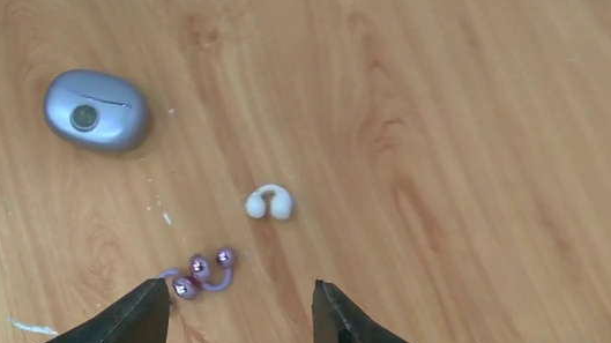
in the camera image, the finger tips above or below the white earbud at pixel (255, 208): below
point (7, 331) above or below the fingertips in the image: below
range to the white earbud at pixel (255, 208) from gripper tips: 16.4 centimetres
